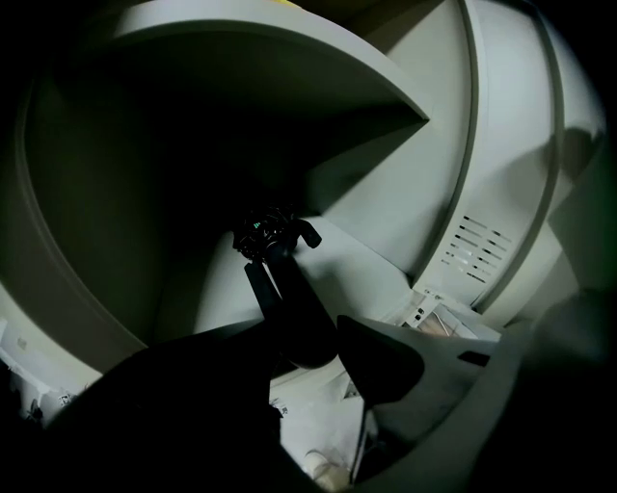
### Distance, pixel x=342, y=208 to pixel x=381, y=199 (metres)?
Close to 0.085 m.

### whats closer to the camera pixel x=381, y=199 or pixel x=355, y=200
Pixel x=381, y=199 is closer.

### From this vantage point, how far off is pixel x=331, y=248 (metres)?
0.221 m or so.

### What is the true 3D distance from pixel x=355, y=200 to pixel x=331, y=248 (metres)?
I'd say 0.097 m.

### please estimate depth for pixel x=342, y=208
[metres]
0.270 m or so.

